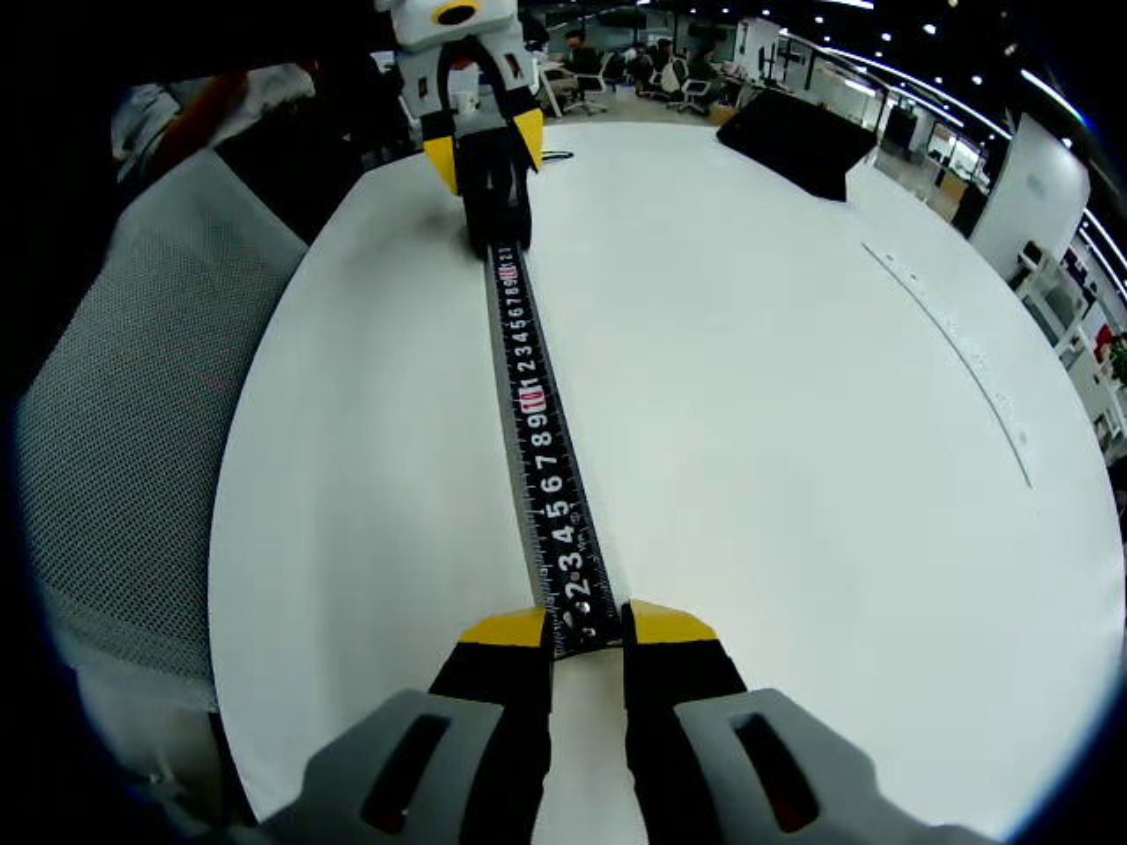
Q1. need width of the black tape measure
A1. 2.5 cm

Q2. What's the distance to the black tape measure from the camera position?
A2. 12.8 cm

